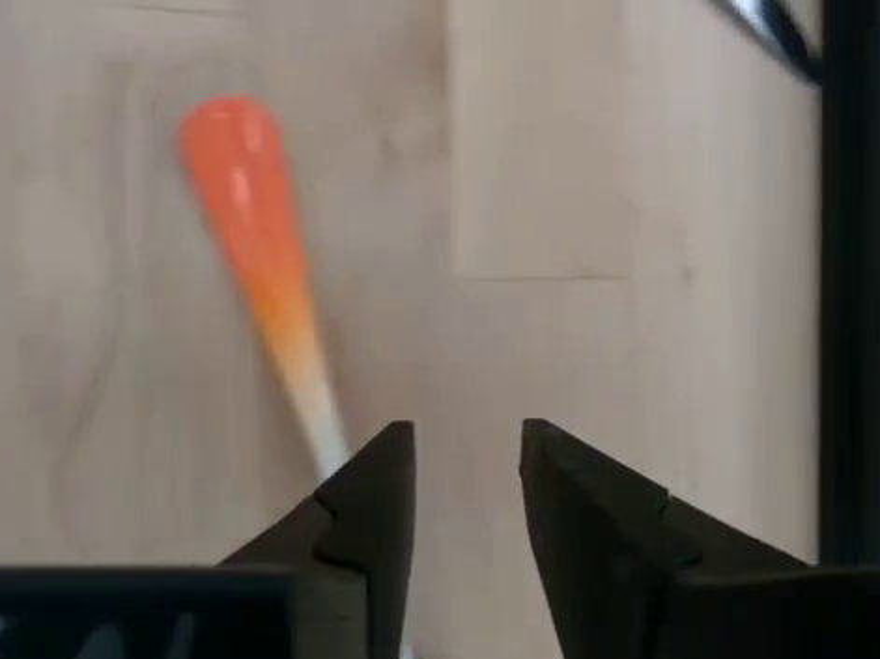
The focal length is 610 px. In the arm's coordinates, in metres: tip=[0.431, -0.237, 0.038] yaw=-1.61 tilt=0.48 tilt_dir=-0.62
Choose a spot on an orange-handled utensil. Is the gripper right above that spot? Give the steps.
Orange-handled utensil: pixel (260, 252)
Where the gripper would land: (407, 423)
Gap right in the picture ≈ -0.035 m
Gap up in the picture ≈ 0.039 m
Picture right, in the arm's axes = (cos(yaw), sin(yaw)) = (cos(-1.61), sin(-1.61)) = (-0.039, -0.999)
Picture up, in the arm's axes = (-sin(yaw), cos(yaw)) = (0.999, -0.039)
Move = gap right × picture right + gap up × picture up = -0.035 × (-0.039, -0.999) + 0.039 × (0.999, -0.039) = (0.040, 0.033) m
Goal = tip + move = (0.431, -0.237) + (0.040, 0.033) = (0.471, -0.204) m
Distance to move = √(0.040² + 0.033²) = 0.052 m
Lined up (within 0.02 m)? 0.052 ≥ 0.02, so no
